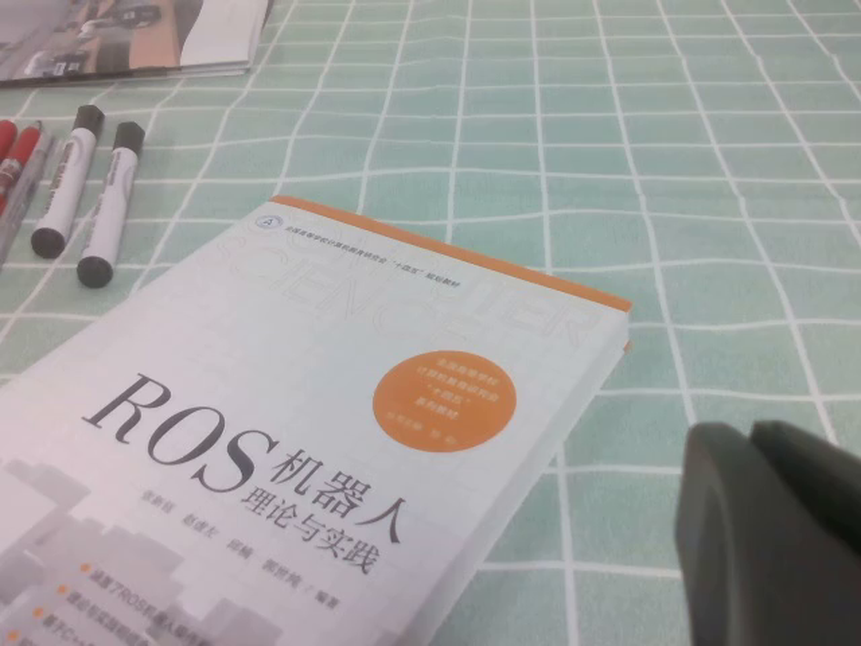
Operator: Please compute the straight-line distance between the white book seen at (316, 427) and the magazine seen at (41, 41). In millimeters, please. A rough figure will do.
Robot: roughly 497 millimeters
